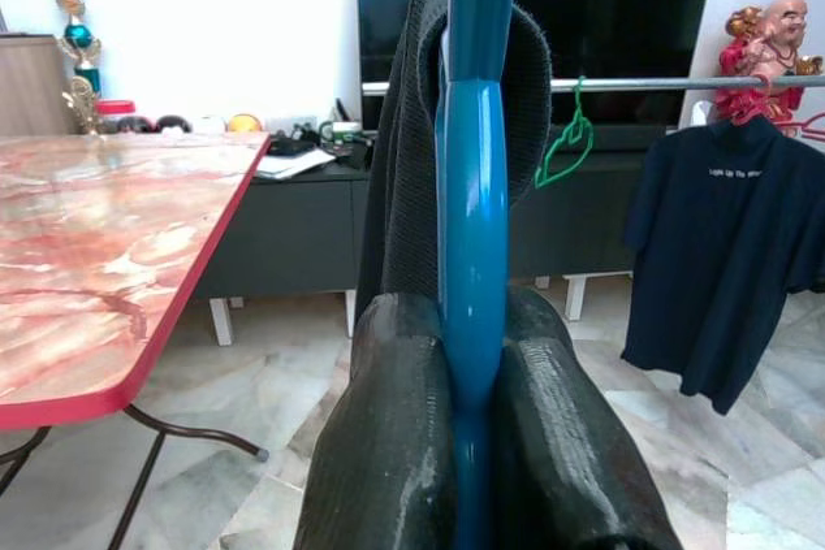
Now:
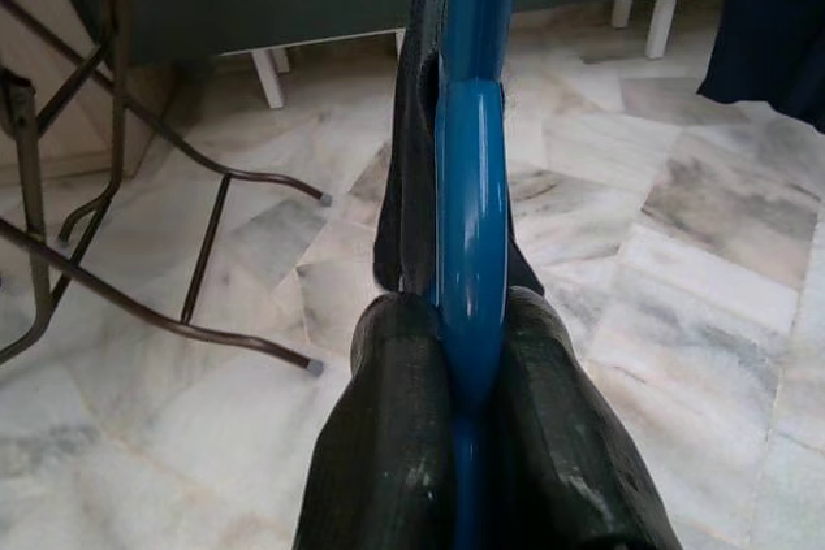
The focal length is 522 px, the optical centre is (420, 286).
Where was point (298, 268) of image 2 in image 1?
[222, 539]
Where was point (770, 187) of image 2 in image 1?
[683, 461]
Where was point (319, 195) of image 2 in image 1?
[256, 451]
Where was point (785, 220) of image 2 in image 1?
[699, 498]
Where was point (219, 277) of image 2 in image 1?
[133, 545]
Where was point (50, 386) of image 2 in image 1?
out of view
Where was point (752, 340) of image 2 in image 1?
out of view
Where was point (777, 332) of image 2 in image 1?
out of view
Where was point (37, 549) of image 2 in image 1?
out of view
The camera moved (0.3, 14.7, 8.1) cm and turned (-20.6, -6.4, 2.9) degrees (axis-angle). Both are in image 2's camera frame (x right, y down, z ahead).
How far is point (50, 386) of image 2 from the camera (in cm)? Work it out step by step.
Match in image 1: out of view, so can't triangulate
Depth ≈ 90.0 cm
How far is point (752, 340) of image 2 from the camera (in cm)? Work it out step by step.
Match in image 1: out of view, so can't triangulate
Depth ≈ 85.2 cm
